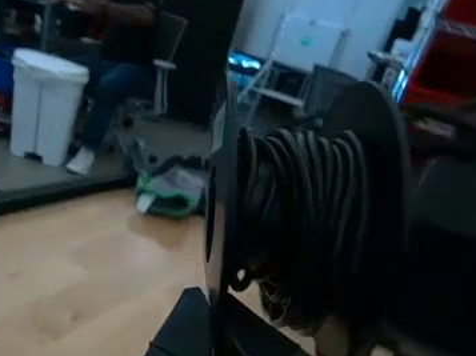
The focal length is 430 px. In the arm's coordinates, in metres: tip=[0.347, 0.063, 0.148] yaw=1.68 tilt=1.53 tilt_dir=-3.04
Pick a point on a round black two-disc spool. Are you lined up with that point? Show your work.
Round black two-disc spool: pixel (222, 188)
Where the gripper would land if lowered vertically: (215, 314)
Offset right in the image ~ -0.010 m
Offset up in the image ~ 0.000 m
Image right, in the arm's axes = (cos(yaw), sin(yaw)) = (cos(1.68), sin(1.68)) = (-0.109, 0.994)
Image up, in the arm's axes = (-sin(yaw), cos(yaw)) = (-0.994, -0.109)
Move = offset right * image right + offset up * image up = -0.010 * (-0.109, 0.994) + 0.000 * (-0.994, -0.109) = (0.001, -0.010) m
Goal = tip + move = (0.347, 0.063) + (0.001, -0.010) = (0.348, 0.053) m
Length of the move = sqrt(0.001**2 + (-0.010)**2) = 0.010 m
Lined up (within 0.02 m)? 0.010 < 0.02, so yes
